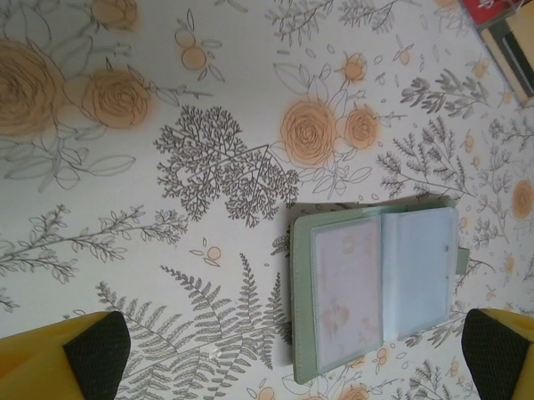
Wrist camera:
Where is the sage-green folding card holder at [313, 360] vertically relative to where my hand is pointing, in the wrist camera image? Report lengths in inches.
Answer:
4.5 inches down
Would you say the sage-green folding card holder is left or right of the gripper?
Answer:
right
How far in front of the tool tip does the sage-green folding card holder sit along the gripper's pointing direction, ignoring sideways offset? Report lengths in inches.
Answer:
3.3 inches
